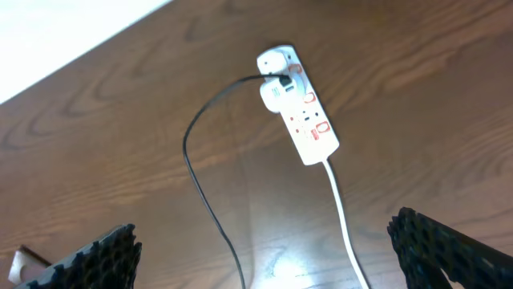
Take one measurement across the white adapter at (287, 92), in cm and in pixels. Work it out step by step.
Real size ≈ 20.7 cm
Endpoints: (266, 50), (321, 161)
Size in pixels = sqrt((321 - 266)^2 + (161 - 50)^2) = 124 px
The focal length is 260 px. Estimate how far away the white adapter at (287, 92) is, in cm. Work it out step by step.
Distance from the camera = focal length * real size / size in pixels = 260 * 20.7 / 124 = 43.4 cm
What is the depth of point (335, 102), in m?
0.439
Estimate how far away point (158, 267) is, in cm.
50.3
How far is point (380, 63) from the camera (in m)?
0.425
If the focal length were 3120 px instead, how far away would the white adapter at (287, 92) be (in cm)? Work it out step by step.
Distance from the camera = focal length * real size / size in pixels = 3120 * 20.7 / 124 = 520.8 cm
